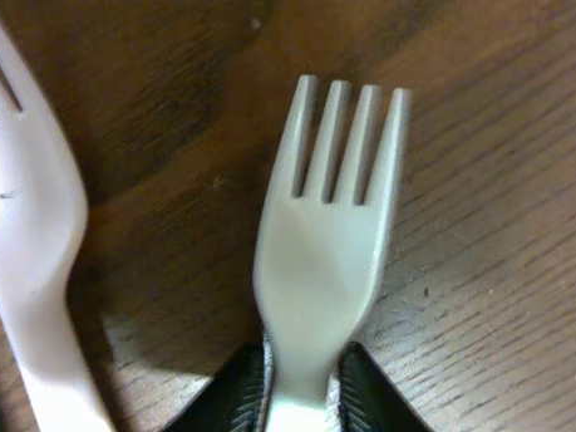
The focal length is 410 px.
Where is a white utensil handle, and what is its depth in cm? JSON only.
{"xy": [75, 426], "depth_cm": 9.5}
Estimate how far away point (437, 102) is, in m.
0.083
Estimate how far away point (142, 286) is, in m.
0.088
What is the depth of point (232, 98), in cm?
7.9
